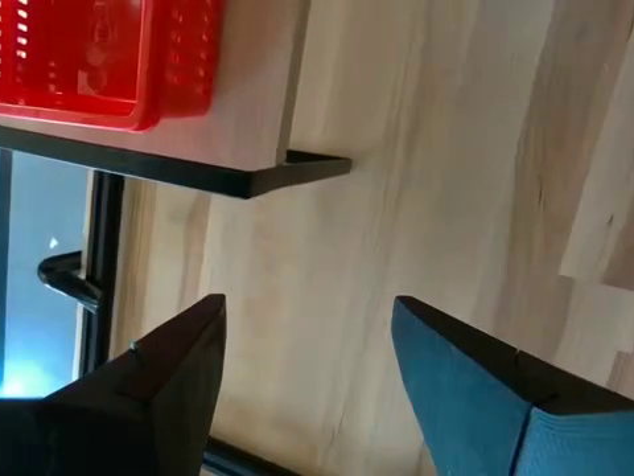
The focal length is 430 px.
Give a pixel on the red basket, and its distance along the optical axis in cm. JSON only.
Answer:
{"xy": [38, 53], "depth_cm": 22.1}

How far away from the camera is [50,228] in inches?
57.83

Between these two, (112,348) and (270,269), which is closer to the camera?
(270,269)

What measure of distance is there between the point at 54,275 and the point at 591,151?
0.444m

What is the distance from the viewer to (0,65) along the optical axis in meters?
0.214

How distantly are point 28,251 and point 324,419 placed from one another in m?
1.602

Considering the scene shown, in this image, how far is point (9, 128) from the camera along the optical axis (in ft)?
0.663

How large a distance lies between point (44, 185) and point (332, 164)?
1552 mm

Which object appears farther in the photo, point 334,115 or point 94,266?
point 94,266

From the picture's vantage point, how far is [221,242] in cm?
36.7

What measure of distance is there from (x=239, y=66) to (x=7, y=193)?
1756mm

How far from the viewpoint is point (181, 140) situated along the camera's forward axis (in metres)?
0.200

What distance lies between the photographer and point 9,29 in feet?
0.701

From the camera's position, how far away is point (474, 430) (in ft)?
0.242

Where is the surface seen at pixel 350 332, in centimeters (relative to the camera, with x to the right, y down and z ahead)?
(2.6, 7.5, 34.2)

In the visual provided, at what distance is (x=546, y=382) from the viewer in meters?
0.067

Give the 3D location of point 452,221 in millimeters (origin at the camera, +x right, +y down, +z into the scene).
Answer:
(94, -12, 311)

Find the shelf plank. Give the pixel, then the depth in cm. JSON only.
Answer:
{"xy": [248, 119], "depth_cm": 19.1}

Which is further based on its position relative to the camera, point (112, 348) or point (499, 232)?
point (112, 348)
